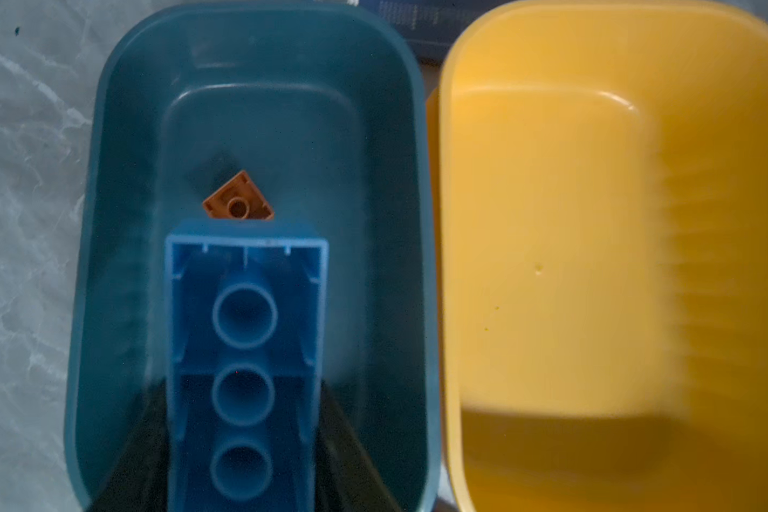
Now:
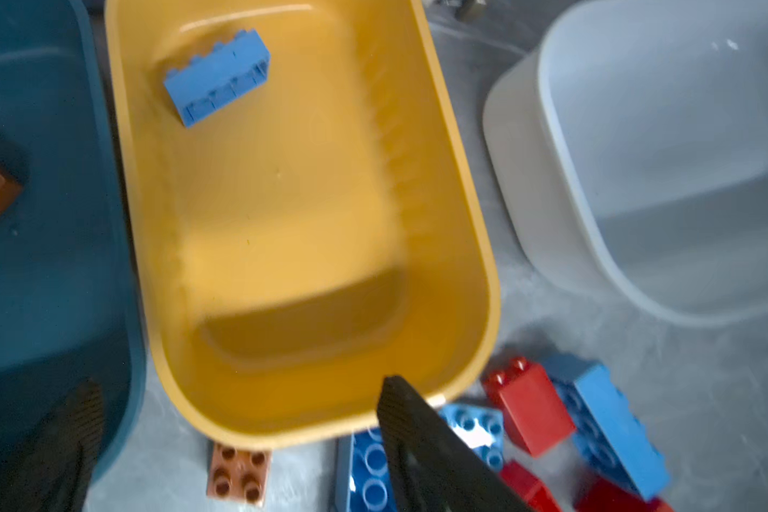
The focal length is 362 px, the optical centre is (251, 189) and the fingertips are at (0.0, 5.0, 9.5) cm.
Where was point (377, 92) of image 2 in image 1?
[688, 212]
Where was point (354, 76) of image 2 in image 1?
[649, 183]
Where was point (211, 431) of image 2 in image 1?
out of view
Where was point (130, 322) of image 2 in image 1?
[432, 392]
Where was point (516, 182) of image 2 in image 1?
out of view
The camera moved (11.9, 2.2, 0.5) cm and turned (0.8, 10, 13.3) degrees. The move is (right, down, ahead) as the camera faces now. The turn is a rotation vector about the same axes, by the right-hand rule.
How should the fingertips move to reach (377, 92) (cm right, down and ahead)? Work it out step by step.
In image 1: (688, 212)
Lens distortion: small
Without the rotation = (688, 212) rotated by (-0.8, -10, -13.3) degrees = (554, 135)
Parallax in x = 554 − 377 = 177 px
Pixels from centre = 554 − 251 = 303 px
Depth = (focal length × move right − pixels from centre × move ahead) ÷ parallax = (362 × 11.9 − 303 × 0.5) ÷ 177 = (4307.8 − 151.5) ÷ 177 = 4156.3 ÷ 177 = 23.5 cm
Right of the camera ≈ 8.2 cm
Down from the camera ≈ -5.9 cm
Offset = (right, down, depth) − fingertips = (8.2, -5.9, 23.5) − (0.0, 5.0, 9.5) = (8.2, -10.9, 14.0) cm
Between the fingers? no
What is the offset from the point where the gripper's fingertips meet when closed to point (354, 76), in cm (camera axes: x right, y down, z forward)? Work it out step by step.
In image 1: (649, 183)
Lens distortion: small
Without the rotation = (649, 183) rotated by (-0.8, -10, -13.3) degrees = (522, 117)
Parallax in x = 522 − 354 = 168 px
Pixels from centre = 522 − 251 = 271 px
Depth = (focal length × move right − pixels from centre × move ahead) ÷ parallax = (362 × 11.9 − 271 × 0.5) ÷ 168 = (4307.8 − 135.5) ÷ 168 = 4172.3 ÷ 168 = 24.8 cm
Right of the camera ≈ 7.0 cm
Down from the camera ≈ -7.3 cm
Offset = (right, down, depth) − fingertips = (7.0, -7.3, 24.8) − (0.0, 5.0, 9.5) = (7.0, -12.3, 15.3) cm
Between the fingers? no
